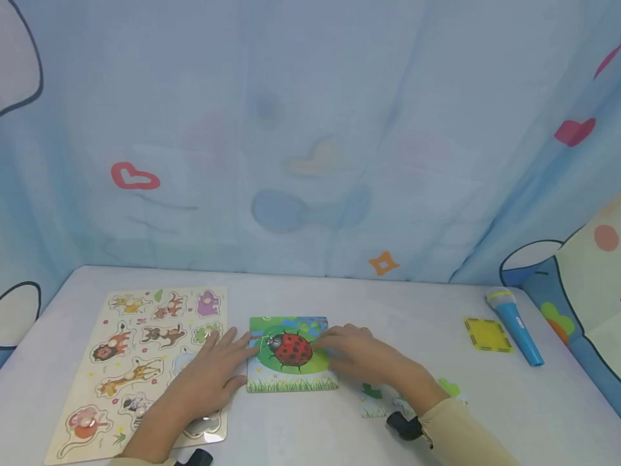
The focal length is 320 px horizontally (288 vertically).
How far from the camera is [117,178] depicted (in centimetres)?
48.0

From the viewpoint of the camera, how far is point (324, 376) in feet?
1.747

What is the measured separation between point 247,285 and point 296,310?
0.401 ft

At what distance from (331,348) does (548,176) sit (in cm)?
50.7

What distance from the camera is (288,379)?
1.701ft

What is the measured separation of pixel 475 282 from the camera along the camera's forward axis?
0.747 m

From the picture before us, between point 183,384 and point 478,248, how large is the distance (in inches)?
24.03

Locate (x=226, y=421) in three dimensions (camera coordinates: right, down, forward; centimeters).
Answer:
(-12.2, 30.4, 45.7)

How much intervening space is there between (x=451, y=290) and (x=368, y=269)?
20.4cm

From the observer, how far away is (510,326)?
25.56 inches

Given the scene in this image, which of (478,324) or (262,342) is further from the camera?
(478,324)

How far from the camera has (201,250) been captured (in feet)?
2.073

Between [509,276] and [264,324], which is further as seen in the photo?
[509,276]

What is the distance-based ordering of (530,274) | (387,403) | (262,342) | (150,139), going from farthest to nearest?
(530,274) → (262,342) → (387,403) → (150,139)

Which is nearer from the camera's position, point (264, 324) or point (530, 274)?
point (264, 324)

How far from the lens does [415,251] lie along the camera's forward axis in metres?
0.658

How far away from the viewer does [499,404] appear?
0.538 m

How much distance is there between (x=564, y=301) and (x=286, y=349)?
591 mm

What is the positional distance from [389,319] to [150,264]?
51.3 centimetres

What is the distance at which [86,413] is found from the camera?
0.436 metres

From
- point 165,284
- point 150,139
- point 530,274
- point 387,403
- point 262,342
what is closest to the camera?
point 150,139

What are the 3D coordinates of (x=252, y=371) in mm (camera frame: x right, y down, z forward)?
(-97, 254, 522)

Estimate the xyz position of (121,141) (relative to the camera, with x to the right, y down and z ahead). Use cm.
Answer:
(-26.9, -14.5, 44.5)
